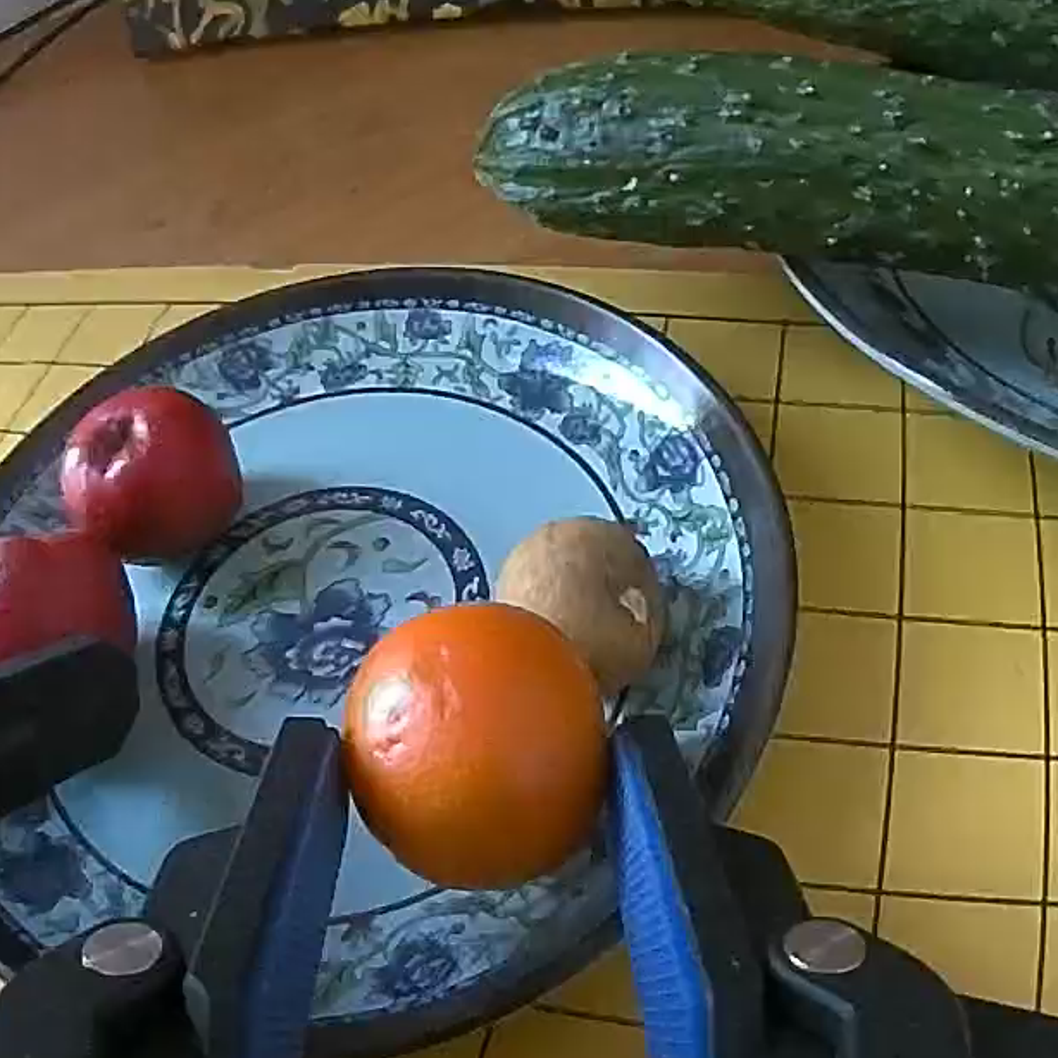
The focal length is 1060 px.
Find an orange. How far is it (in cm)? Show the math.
Position in the image: (474, 714)
Opposite edges: (467, 605), (483, 886)
Size in pixels = sqrt((483 - 467)^2 + (886 - 605)^2) = 281 px
Real size ≈ 3.2 cm
Depth = focal length * real size / size in pixels = 1060 * 3.2 / 281 = 12.1 cm
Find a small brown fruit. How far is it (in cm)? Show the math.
Position in the image: (579, 572)
Opposite edges: (530, 535), (658, 647)
Size in pixels = sqrt((658 - 530)^2 + (647 - 535)^2) = 170 px
Real size ≈ 2.3 cm
Depth = focal length * real size / size in pixels = 1060 * 2.3 / 170 = 14.3 cm
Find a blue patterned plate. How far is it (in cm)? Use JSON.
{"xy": [416, 417], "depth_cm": 19.5}
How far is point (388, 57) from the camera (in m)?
0.324
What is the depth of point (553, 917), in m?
0.123
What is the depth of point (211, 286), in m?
0.245
